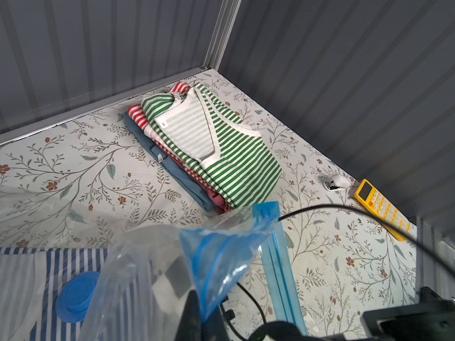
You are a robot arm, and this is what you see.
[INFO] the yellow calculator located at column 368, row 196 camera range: 540 mm
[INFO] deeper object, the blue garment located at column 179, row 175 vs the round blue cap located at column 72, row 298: the blue garment
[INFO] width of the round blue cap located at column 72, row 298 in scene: 37 mm
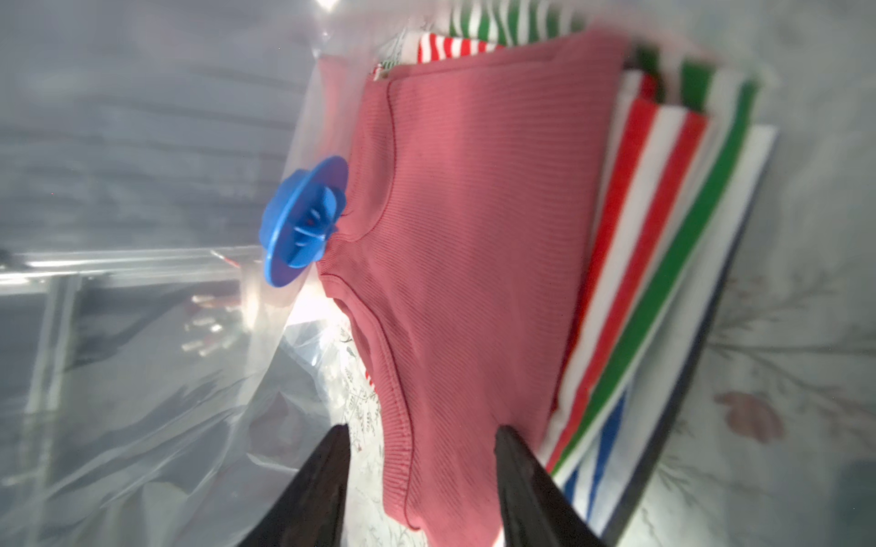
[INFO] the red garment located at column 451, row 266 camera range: 123 mm
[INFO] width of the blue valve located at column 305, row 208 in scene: 24 mm
